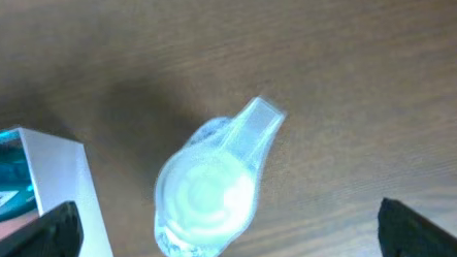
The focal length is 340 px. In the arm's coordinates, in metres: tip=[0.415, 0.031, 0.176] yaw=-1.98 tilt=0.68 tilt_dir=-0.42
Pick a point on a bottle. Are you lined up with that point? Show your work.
Bottle: at (208, 180)
Where the gripper would land, going straight down: (219, 214)
Gap right in the image ≈ -0.004 m
Gap up in the image ≈ 0.011 m
Image right, in the arm's axes = (cos(yaw), sin(yaw)) = (cos(-1.98), sin(-1.98)) = (-0.398, -0.917)
Image up, in the arm's axes = (-sin(yaw), cos(yaw)) = (0.917, -0.398)
Move = gap right × image right + gap up × image up = -0.004 × (-0.398, -0.917) + 0.011 × (0.917, -0.398) = (0.012, -0.001) m
New position = tip + move = (0.415, 0.031) + (0.012, -0.001) = (0.427, 0.030) m
Length of the move = √(0.012² + (-0.001)²) = 0.012 m
Lined up (within 0.02 m)? 0.012 < 0.02, so yes
